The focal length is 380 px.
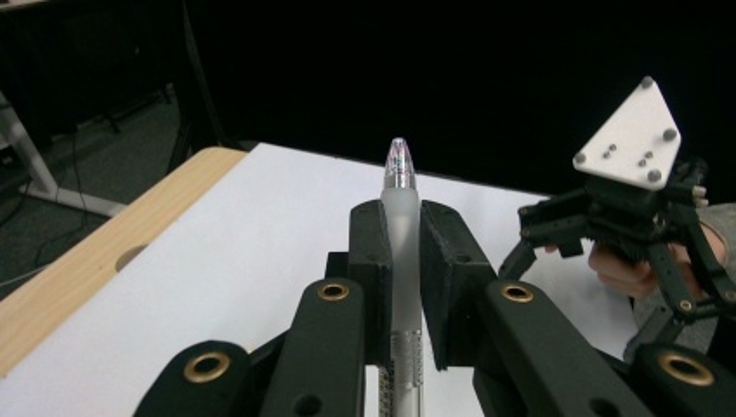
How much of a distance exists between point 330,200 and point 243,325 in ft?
0.644

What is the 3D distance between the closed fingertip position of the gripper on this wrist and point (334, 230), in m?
0.330

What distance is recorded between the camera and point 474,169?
1223mm

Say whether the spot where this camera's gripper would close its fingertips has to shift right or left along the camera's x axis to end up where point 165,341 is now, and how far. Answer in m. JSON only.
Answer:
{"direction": "left", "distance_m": 0.183}

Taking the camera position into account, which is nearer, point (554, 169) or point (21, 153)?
point (554, 169)

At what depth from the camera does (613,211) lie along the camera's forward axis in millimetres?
270

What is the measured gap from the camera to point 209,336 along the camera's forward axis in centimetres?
32.7

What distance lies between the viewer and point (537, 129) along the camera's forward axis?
1091 millimetres

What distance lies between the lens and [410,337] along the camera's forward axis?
8.8 cm

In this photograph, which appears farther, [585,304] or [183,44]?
[183,44]

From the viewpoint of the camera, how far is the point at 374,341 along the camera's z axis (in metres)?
0.079

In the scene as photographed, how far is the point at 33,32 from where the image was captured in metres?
1.656

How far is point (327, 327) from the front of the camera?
0.061 m

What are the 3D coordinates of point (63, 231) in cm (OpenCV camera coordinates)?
(-112.0, 8.5, 137.3)

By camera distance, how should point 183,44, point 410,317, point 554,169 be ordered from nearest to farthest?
point 410,317 < point 554,169 < point 183,44

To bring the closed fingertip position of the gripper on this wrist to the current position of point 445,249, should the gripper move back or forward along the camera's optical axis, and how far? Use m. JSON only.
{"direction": "back", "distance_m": 0.032}

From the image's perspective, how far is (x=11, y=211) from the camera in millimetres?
1448

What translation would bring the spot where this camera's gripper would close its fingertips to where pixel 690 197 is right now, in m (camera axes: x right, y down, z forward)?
(0.185, -0.014, 0.113)

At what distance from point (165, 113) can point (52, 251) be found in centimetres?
110.3

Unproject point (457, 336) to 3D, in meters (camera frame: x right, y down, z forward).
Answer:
(0.019, 0.027, 0.078)

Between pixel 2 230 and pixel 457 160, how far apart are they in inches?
64.81

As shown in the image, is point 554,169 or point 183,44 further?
point 183,44

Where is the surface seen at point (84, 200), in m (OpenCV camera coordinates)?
(-1.125, -0.032, 1.481)

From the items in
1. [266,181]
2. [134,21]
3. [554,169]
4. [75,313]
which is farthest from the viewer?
[134,21]

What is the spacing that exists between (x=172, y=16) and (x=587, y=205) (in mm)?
1368

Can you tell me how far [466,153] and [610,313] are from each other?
0.890m
